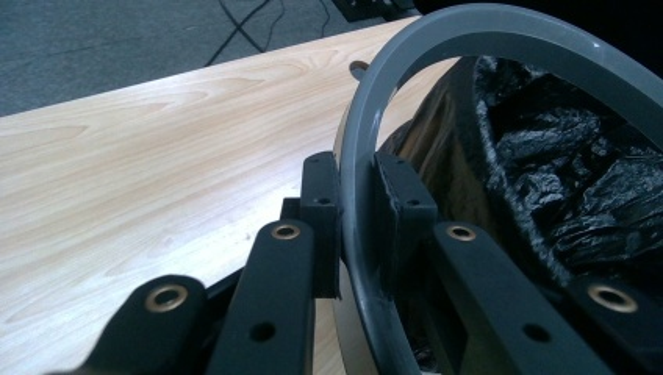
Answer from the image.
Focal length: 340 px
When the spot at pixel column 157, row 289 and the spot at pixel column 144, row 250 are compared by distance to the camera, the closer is the spot at pixel column 157, row 289.
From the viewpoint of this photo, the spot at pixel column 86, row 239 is 13 inches away.
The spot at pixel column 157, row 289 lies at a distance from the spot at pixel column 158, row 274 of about 13 inches.
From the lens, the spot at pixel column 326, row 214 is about 3 inches away.
